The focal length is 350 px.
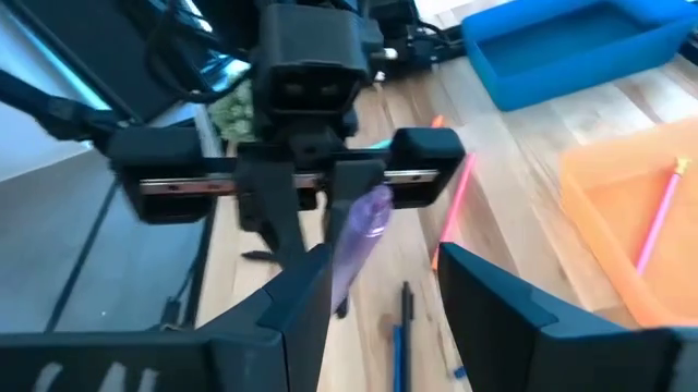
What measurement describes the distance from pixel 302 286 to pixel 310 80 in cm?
11.9

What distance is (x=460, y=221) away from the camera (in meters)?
0.438

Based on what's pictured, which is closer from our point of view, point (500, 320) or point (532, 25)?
point (500, 320)

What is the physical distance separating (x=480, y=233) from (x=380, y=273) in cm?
12.9

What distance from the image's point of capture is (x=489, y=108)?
542mm

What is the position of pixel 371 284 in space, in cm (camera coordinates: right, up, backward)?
(1.8, -10.5, -42.2)

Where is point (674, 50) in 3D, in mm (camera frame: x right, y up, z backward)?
(428, 197, -472)

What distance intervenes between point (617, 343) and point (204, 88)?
69.0 centimetres

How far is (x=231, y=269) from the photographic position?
498 millimetres

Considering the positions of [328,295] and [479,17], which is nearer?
[328,295]

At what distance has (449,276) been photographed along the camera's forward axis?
0.095 metres

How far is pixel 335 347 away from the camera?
1.275 feet

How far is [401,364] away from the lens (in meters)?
0.354

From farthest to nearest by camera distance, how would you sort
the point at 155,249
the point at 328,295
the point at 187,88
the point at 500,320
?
the point at 155,249 > the point at 187,88 > the point at 328,295 > the point at 500,320

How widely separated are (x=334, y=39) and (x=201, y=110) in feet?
1.781

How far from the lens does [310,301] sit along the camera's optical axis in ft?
0.240

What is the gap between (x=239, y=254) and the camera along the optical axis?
20.15 inches

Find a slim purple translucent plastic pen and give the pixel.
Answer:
(360, 234)
